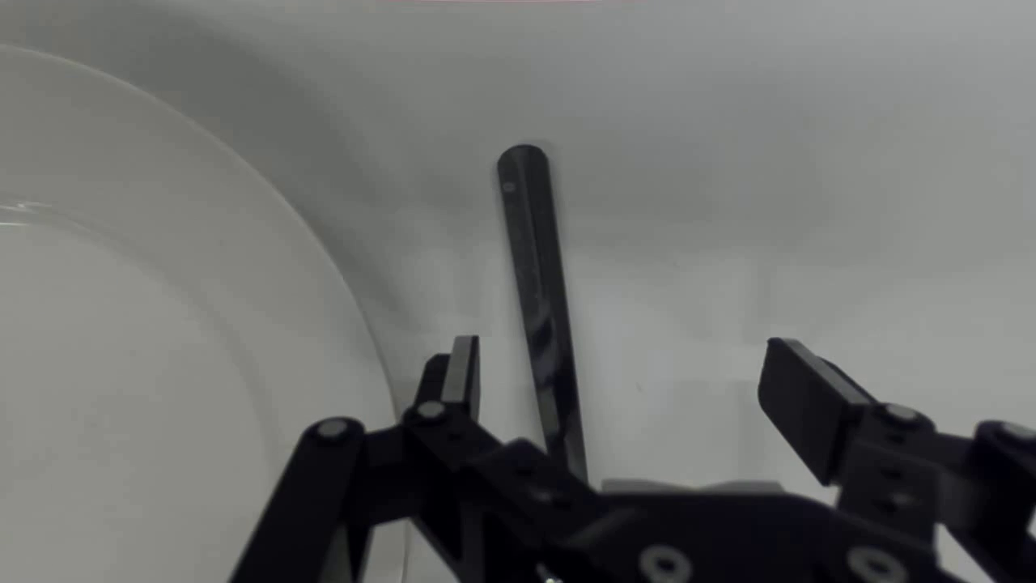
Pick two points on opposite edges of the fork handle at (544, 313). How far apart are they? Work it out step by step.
True size ≈ 1.5 cm
Edge pixels: (522, 317), (568, 310)
Size in the image = √((568 - 522)² + (317 - 310)²) = 47 px
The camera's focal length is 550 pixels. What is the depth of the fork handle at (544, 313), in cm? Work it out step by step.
Depth = focal length × true size / size in the image = 550 × 1.5 / 47 = 17.6 cm
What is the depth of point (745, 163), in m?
0.173
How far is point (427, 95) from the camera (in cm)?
17.3
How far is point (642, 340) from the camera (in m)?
0.176
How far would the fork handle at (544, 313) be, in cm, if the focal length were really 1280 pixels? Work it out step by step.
Depth = focal length × true size / size in the image = 1280 × 1.5 / 47 = 40.9 cm
